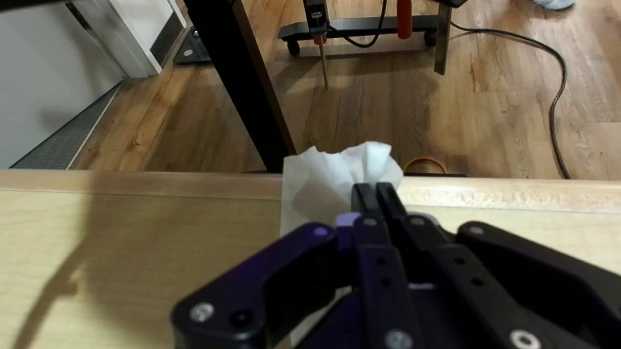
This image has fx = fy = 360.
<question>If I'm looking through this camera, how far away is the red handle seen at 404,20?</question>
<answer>52.8 centimetres</answer>
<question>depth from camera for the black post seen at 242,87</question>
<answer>70.3 centimetres</answer>
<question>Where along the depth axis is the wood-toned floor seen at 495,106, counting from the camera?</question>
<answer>117.4 centimetres</answer>
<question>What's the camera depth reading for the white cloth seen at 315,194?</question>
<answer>17.9 centimetres</answer>
